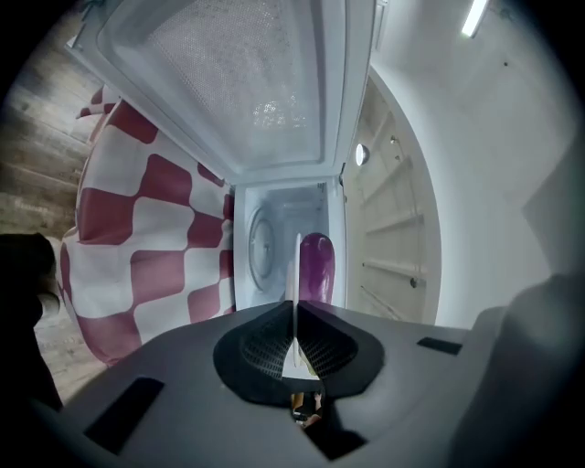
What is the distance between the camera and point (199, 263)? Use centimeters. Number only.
21.8
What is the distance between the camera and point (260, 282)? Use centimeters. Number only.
36.3
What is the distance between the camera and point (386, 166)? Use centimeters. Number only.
362.6
